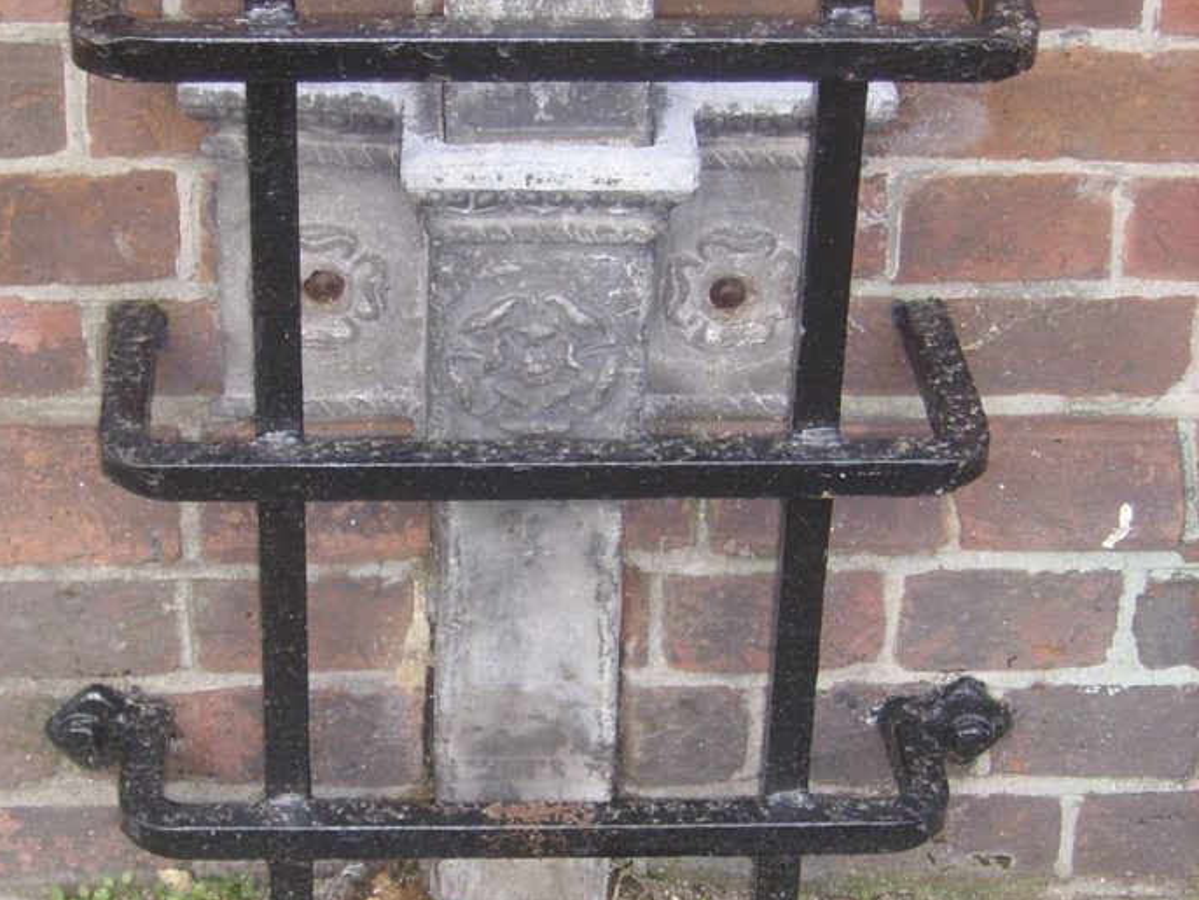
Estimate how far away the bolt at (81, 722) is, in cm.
168.5
